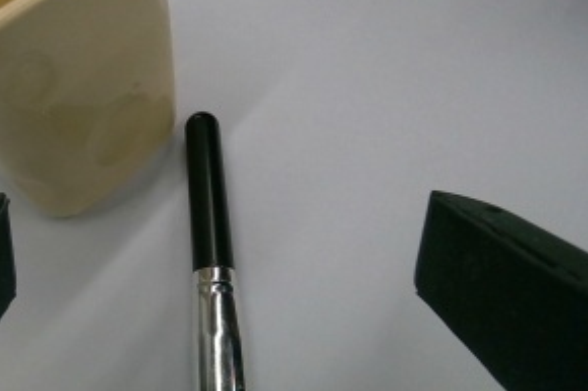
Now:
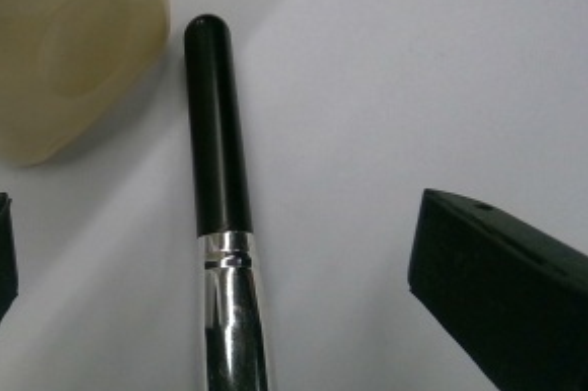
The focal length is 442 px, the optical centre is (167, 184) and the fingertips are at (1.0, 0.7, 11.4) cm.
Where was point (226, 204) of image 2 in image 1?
[215, 245]
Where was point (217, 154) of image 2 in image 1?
[209, 211]
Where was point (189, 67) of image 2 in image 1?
[189, 148]
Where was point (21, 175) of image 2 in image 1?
[56, 224]
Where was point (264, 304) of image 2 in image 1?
[243, 322]
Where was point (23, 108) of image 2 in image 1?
[71, 171]
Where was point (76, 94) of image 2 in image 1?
[106, 164]
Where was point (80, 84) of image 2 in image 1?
[110, 158]
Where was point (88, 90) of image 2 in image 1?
[115, 163]
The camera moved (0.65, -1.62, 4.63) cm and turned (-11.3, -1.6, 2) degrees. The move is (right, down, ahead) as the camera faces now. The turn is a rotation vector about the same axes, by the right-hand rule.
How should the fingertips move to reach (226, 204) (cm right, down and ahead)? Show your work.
Match in image 1: (215, 245)
Lens distortion: small
Corrected for the turn = (215, 245) rotated by (11.3, 1.6, -2) degrees = (228, 156)
Parallax in y = 156 - 204 = -48 px
Pixels from centre = 156 - 184 = -28 px
Depth = (focal length × move down - pixels from centre × move ahead) / parallax = (442 × (-1.62) - (-28) × 4.63) / (-48) = (-716.04 - (-129.64)) / (-48) = -586.4 / (-48) = 12.2 cm
Right of the camera = (x - centre x) × depth / focal length = (226 - 167) × 12.2 / 442 = 1.6 cm
Down from the camera = (y - centre y) × depth / focal length = (204 - 184) × 12.2 / 442 = 0.6 cm
From the fingertips = (right, down, depth) - fingertips = (1.6, 0.6, 12.2) - (1.0, 0.7, 11.4) = (0.6, -0.1, 0.8) cm
Would closing now pinch that exact spot? maybe
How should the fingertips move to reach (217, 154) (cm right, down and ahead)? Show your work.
Match in image 1: (209, 211)
Lens distortion: small
Corrected for the turn = (209, 211) rotated by (11.3, 1.6, -2) degrees = (221, 122)
Parallax in y = 122 - 154 = -32 px
Pixels from centre = 122 - 184 = -62 px
Depth = (focal length × move down - pixels from centre × move ahead) / parallax = (442 × (-1.62) - (-62) × 4.63) / (-32) = (-716.04 - (-287.06)) / (-32) = -428.98 / (-32) = 13.4 cm
Right of the camera = (x - centre x) × depth / focal length = (217 - 167) × 13.4 / 442 = 1.5 cm
Down from the camera = (y - centre y) × depth / focal length = (154 - 184) × 13.4 / 442 = -0.9 cm
From the fingertips = (right, down, depth) - fingertips = (1.5, -0.9, 13.4) - (1.0, 0.7, 11.4) = (0.5, -1.6, 2.0) cm
Would closing now pinch that exact spot? no
